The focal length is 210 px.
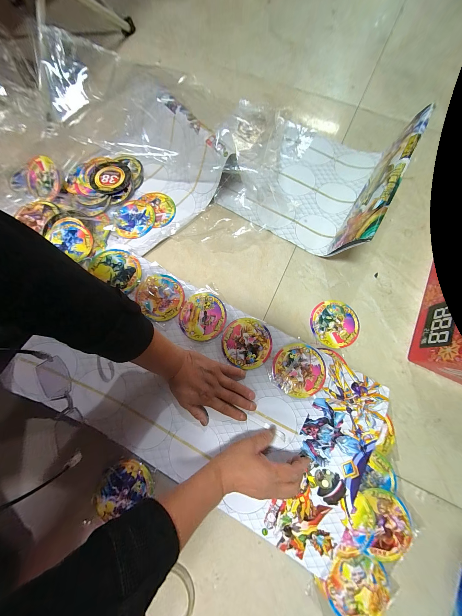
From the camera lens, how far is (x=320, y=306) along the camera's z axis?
0.427 meters

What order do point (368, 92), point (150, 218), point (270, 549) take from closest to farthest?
point (270, 549), point (150, 218), point (368, 92)

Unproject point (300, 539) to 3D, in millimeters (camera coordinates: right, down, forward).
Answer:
(112, 372, 330)

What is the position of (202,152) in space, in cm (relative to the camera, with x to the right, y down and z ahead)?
(-6.1, -33.0, 43.7)

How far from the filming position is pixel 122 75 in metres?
0.555

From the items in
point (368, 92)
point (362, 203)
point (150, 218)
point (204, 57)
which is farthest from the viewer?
point (204, 57)

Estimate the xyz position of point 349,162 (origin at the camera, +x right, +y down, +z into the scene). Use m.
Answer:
(0.295, -0.360, 0.511)

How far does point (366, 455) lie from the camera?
353 millimetres

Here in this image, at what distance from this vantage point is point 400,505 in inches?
13.47

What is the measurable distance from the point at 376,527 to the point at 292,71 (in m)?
1.081

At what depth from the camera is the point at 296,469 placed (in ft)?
1.026

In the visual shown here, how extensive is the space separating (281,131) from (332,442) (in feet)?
2.321

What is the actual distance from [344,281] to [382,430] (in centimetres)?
28.4

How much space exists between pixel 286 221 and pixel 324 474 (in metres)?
0.498

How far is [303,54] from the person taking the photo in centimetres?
62.2

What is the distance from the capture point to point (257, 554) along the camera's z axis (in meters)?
0.332

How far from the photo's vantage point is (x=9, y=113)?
51.0cm

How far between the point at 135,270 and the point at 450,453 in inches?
26.77

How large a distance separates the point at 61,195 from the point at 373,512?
88.3 cm

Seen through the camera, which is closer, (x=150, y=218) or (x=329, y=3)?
(x=150, y=218)

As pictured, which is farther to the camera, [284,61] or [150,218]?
[284,61]

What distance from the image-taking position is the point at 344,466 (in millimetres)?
351

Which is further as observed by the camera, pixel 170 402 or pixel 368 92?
pixel 368 92
